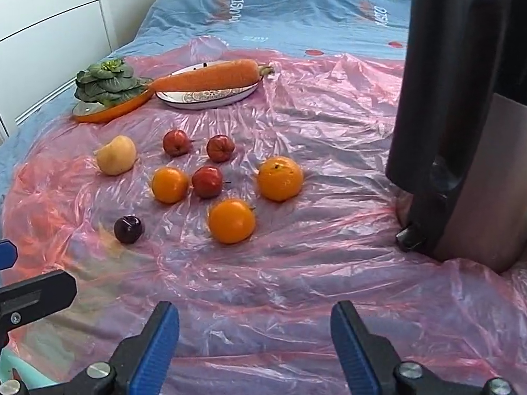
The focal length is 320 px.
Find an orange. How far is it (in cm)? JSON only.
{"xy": [279, 175], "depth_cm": 30.0}
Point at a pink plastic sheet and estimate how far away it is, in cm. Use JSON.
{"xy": [256, 350], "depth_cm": 20.6}
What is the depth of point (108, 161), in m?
0.364
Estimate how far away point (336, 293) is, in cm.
22.7
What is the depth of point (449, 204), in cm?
20.9
